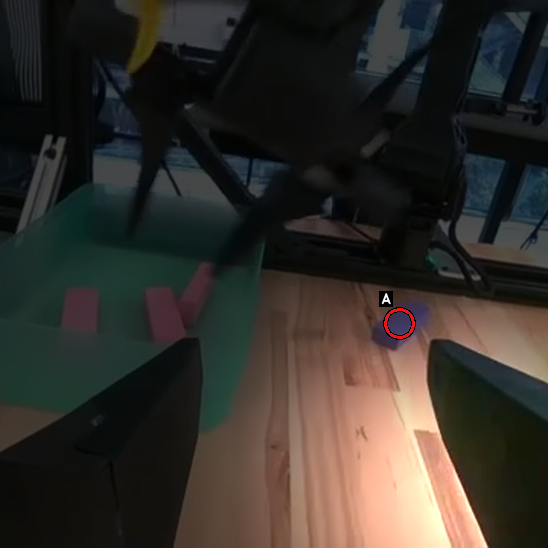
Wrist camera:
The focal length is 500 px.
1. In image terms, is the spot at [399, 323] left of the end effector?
No.
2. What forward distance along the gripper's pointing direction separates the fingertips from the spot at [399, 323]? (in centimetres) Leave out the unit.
31
